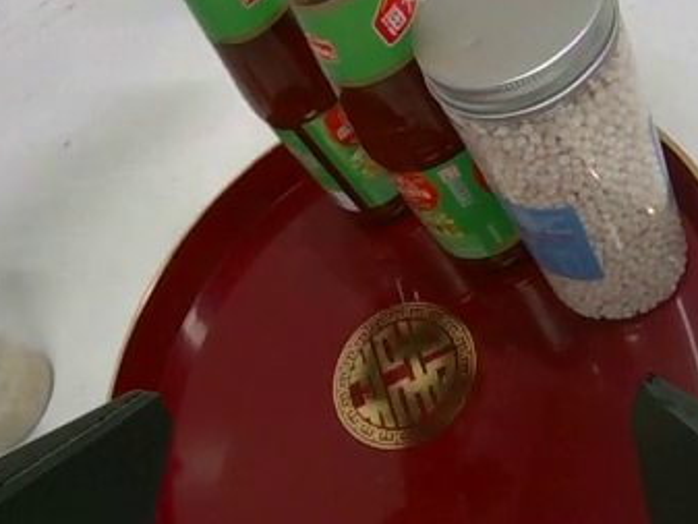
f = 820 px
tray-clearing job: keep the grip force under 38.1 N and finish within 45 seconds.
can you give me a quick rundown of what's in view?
a shiny red round tray with a decorative emblem sits on a white surface. two dark brown bottles with green labels and a clear jar full of small pale beads stand on it toward the back. dark gripper fingers poke in from the lower left and right, and part of a pale rounded object shows at the left edge.

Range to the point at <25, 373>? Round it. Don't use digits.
forty-seven centimetres

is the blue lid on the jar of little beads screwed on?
the lid is silver, not blue

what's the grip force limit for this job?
the grip force has to stay under 38.1 N.

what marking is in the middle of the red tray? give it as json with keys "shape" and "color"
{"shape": "round", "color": "gold"}

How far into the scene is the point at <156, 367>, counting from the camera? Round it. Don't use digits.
forty-three centimetres

